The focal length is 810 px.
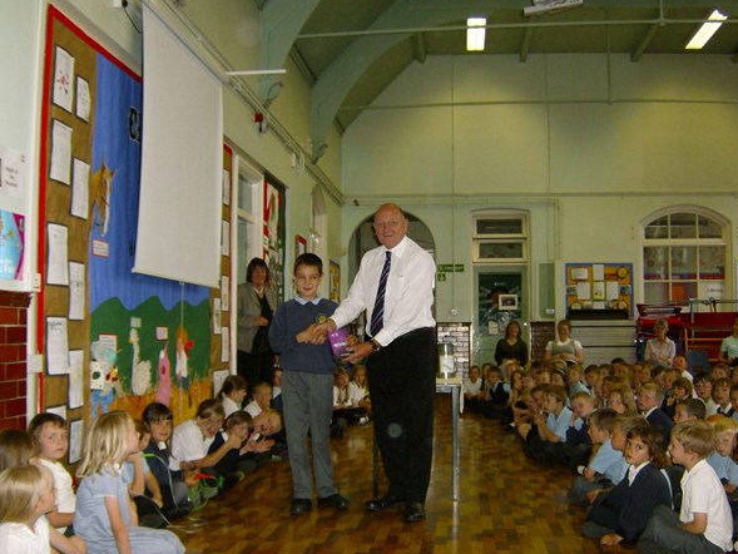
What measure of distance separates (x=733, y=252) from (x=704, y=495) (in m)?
11.1

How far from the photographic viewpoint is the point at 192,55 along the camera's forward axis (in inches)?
228

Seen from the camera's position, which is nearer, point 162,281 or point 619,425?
point 619,425

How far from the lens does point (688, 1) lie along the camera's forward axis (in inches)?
440

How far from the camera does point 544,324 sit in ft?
44.7

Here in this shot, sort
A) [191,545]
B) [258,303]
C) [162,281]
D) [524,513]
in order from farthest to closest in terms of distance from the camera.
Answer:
1. [258,303]
2. [162,281]
3. [524,513]
4. [191,545]

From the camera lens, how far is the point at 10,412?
3.58m

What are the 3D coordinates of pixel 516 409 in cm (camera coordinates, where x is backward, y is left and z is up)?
(-810, -149, -133)

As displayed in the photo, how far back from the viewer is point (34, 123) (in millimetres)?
3805

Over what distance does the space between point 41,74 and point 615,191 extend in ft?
37.8

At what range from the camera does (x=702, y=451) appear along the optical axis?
12.0 feet

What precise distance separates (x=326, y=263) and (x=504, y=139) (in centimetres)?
403

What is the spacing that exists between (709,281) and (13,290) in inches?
495

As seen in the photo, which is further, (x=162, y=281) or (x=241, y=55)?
(x=241, y=55)

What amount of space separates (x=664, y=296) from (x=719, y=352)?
297 cm

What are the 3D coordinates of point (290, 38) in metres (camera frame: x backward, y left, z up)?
(-8.35, 0.81, 2.46)

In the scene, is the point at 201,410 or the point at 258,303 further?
the point at 258,303

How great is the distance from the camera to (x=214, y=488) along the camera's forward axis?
4.88 metres

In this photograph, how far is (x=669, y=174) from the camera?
45.1 ft

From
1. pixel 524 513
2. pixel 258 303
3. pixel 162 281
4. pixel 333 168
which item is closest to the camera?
pixel 524 513

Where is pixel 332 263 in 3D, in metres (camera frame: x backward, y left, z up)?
(-13.13, 0.59, 0.21)

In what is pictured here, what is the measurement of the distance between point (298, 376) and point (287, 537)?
96cm

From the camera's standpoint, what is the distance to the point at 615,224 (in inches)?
542
